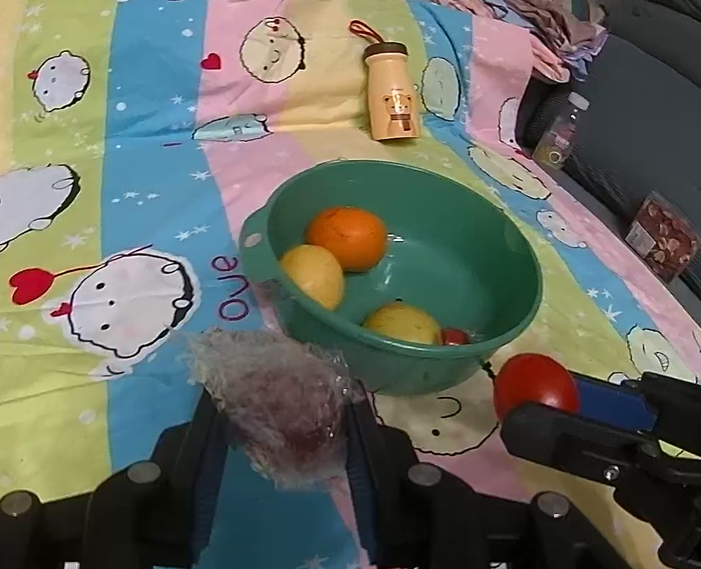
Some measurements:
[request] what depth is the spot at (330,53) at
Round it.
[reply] 55 centimeters.
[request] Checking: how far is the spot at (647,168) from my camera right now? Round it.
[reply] 64 centimeters.
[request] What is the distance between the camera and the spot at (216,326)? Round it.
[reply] 30 centimeters.
